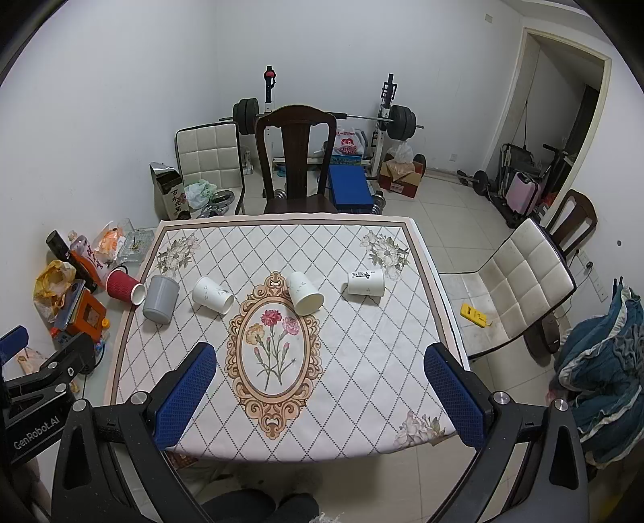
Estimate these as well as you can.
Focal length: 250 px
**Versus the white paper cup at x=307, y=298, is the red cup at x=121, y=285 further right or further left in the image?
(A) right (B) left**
B

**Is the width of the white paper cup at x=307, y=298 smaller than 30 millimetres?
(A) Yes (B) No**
B

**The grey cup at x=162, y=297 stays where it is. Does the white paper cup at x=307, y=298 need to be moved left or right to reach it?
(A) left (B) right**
A

